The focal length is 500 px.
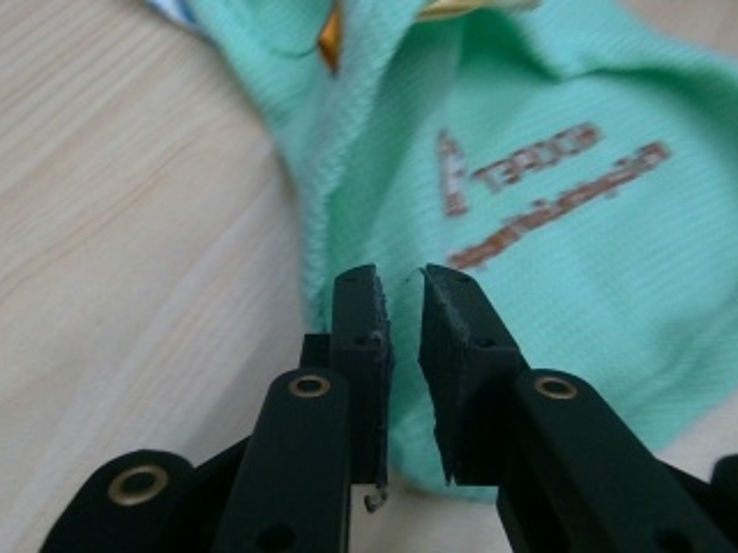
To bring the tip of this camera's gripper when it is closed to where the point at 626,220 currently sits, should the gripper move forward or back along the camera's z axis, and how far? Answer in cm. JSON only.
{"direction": "forward", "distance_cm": 1.9}

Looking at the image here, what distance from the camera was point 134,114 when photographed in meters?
0.155

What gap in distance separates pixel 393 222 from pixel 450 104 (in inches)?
1.89

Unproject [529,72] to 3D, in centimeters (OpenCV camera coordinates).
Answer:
(5.1, -6.5, 15.9)

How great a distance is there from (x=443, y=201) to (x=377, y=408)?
0.064m

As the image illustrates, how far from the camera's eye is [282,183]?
0.485 feet

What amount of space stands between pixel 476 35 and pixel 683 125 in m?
0.070

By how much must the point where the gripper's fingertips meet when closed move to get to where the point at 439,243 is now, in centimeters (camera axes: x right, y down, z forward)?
(1.0, -1.5, 0.5)

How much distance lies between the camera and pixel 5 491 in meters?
0.111

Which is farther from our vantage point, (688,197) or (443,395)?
(688,197)

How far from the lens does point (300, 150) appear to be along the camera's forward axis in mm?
149

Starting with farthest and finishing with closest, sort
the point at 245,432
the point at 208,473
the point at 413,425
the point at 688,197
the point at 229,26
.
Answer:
1. the point at 229,26
2. the point at 688,197
3. the point at 245,432
4. the point at 413,425
5. the point at 208,473

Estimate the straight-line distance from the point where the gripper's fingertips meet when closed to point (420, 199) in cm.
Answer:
2.8

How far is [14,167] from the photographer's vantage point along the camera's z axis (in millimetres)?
145

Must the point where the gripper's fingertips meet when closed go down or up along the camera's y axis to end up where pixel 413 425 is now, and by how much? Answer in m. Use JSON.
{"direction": "down", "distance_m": 0.022}

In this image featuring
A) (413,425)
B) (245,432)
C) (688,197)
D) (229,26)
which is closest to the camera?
(413,425)

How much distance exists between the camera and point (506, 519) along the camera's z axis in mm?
74

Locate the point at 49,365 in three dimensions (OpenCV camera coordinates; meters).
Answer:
(-0.080, 0.022, 0.123)

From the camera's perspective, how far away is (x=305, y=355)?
84 mm

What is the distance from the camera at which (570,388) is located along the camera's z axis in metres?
0.072

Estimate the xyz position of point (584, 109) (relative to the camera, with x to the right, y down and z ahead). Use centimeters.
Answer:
(6.6, -5.1, 15.5)

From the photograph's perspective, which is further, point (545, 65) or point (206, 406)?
point (545, 65)

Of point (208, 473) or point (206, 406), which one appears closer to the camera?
point (208, 473)

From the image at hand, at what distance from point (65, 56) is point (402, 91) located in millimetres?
115

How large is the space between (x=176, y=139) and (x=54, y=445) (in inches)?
3.60

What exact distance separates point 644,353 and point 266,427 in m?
0.093

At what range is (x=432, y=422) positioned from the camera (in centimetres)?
9.8
